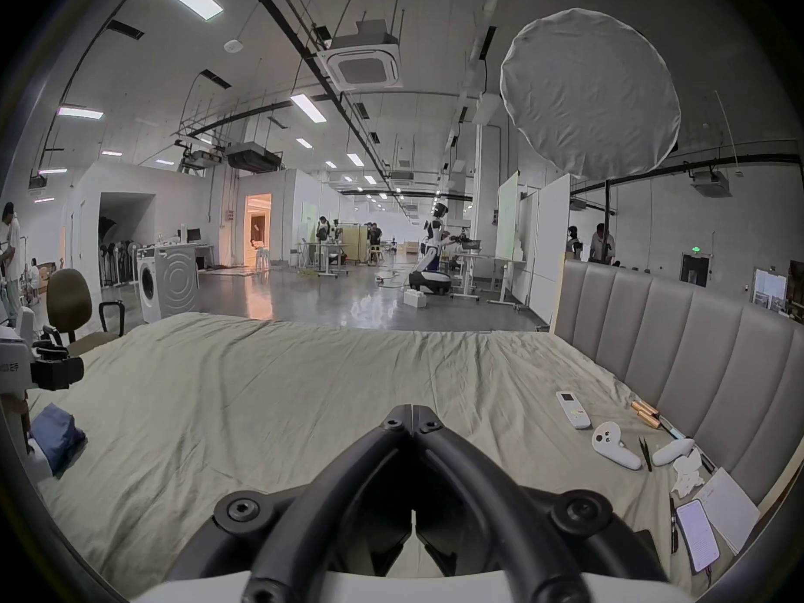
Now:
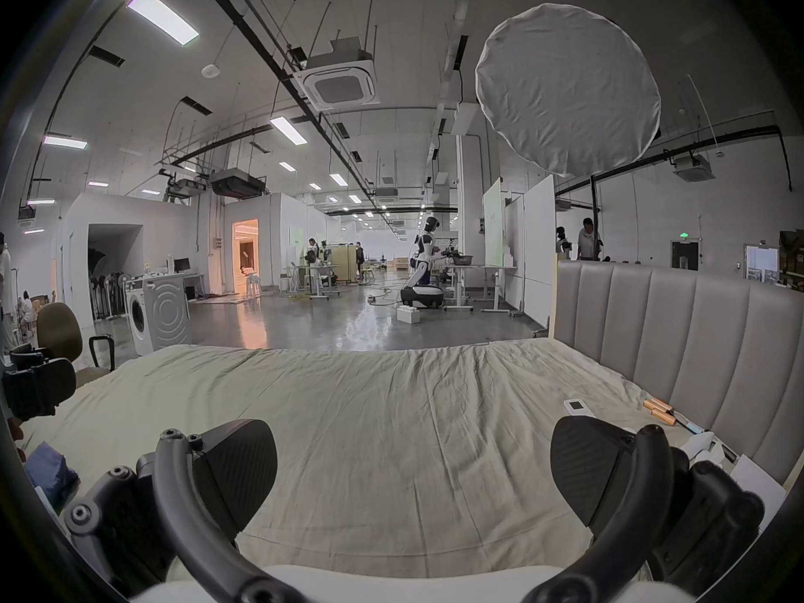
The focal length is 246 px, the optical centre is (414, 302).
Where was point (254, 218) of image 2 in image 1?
[267, 193]
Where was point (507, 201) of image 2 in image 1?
[522, 195]
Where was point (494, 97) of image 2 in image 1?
[517, 94]
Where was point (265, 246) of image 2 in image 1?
[277, 221]
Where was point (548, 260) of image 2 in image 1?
[556, 258]
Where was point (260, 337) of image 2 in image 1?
[266, 310]
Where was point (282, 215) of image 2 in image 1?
[296, 191]
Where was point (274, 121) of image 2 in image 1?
[294, 98]
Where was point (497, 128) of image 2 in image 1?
[517, 124]
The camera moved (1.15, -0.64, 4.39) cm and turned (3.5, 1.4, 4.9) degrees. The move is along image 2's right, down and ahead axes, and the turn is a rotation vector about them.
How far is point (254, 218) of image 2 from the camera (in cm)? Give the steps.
Same point in image 1: (267, 193)
Lens distortion: too large to triangulate
Estimated depth ≈ 612.9 cm
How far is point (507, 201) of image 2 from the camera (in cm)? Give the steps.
Same point in image 1: (522, 195)
Lens distortion: too large to triangulate
Estimated depth ≈ 391.9 cm
